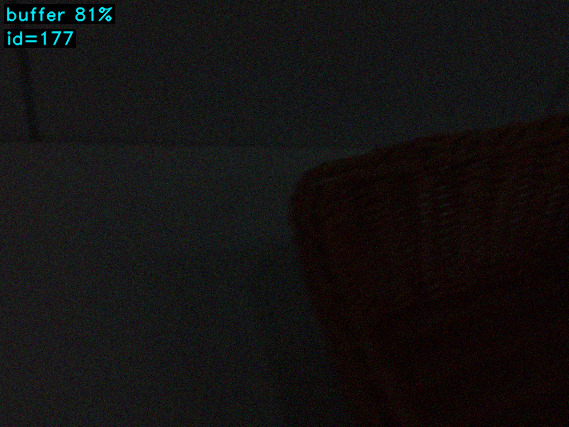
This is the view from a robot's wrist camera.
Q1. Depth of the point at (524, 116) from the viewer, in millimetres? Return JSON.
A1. {"value_mm": 529}

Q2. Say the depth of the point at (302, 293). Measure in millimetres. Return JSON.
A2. {"value_mm": 371}

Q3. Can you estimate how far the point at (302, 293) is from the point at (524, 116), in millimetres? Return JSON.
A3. {"value_mm": 310}

